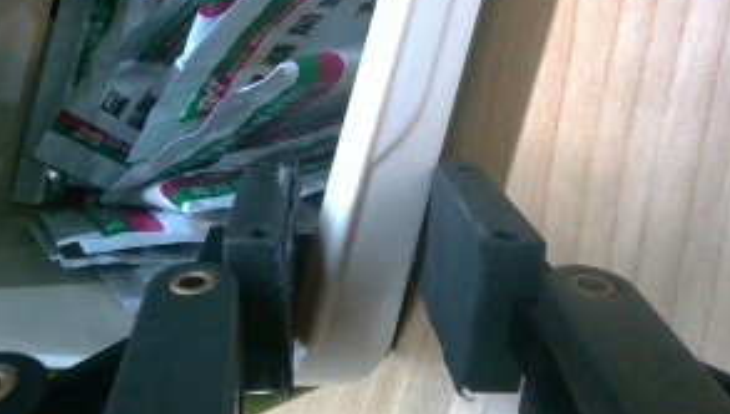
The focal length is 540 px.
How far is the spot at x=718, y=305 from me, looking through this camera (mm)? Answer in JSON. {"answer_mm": 103}
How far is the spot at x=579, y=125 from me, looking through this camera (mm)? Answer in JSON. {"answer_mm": 127}
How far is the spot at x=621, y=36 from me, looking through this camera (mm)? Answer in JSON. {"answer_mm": 124}
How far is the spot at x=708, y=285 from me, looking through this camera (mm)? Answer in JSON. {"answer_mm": 104}
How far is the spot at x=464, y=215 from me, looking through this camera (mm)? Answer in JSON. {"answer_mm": 81}
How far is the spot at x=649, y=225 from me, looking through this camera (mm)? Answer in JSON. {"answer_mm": 113}
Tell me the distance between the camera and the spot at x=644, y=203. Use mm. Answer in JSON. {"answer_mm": 114}
